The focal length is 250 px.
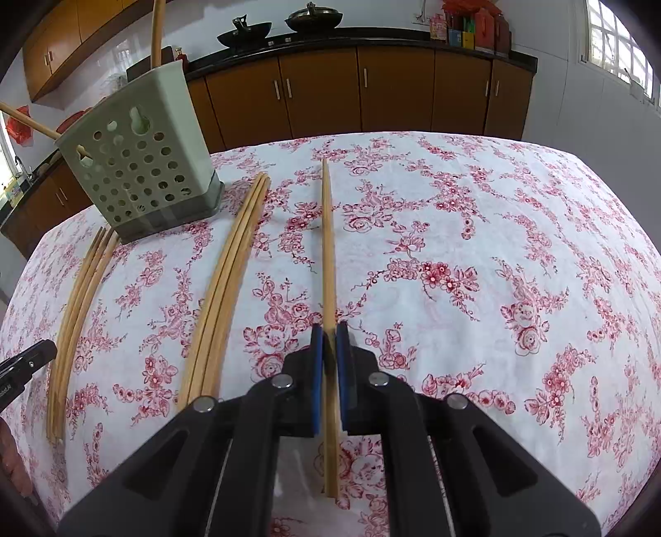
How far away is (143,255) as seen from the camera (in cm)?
18.9

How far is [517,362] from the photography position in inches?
4.17

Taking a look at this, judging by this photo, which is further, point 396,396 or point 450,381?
point 450,381

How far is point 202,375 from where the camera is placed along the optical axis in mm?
117

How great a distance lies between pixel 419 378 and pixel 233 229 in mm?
166

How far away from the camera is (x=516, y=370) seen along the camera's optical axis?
4.07 inches

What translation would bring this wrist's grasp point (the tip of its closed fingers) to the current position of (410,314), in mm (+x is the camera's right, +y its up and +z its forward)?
(44, 11, 5)

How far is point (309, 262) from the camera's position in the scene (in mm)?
166

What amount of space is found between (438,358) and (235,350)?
0.358 feet

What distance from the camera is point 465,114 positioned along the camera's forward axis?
1.124 m

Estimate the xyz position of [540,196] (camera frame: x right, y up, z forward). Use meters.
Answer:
(0.233, 0.080, 0.199)

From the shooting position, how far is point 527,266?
0.475ft

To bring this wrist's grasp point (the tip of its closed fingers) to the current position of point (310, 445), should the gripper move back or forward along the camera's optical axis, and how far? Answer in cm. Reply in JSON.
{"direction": "back", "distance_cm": 3.3}

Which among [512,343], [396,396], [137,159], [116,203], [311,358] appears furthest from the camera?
[116,203]

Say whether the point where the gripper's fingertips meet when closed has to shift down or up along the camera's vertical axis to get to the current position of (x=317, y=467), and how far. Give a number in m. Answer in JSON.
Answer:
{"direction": "down", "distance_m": 0.053}

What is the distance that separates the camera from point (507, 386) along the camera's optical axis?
0.325 feet

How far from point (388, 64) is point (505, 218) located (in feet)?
4.049

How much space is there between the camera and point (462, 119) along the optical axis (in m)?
1.147

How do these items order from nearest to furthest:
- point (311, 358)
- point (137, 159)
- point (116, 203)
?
point (311, 358), point (137, 159), point (116, 203)

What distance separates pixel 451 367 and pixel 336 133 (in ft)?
4.487

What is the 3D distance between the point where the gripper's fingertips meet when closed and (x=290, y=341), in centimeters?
2.2

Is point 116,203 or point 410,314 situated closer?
point 410,314

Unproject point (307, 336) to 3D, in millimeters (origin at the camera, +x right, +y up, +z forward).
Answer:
(-11, -35, 133)

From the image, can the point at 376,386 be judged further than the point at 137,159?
No

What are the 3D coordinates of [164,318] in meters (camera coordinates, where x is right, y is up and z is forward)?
(-0.113, -0.033, 0.145)

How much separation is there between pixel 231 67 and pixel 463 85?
1221 millimetres

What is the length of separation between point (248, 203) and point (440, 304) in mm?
171
